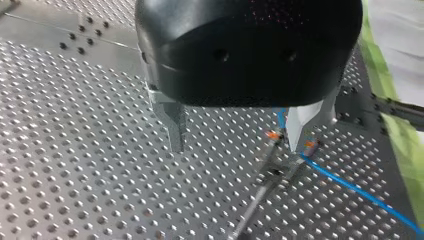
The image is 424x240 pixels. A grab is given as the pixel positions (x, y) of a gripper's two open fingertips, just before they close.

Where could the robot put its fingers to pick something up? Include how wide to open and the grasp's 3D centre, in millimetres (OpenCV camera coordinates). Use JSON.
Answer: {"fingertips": [[353, 200], [355, 181]], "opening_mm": 33, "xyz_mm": [181, 80, 396]}

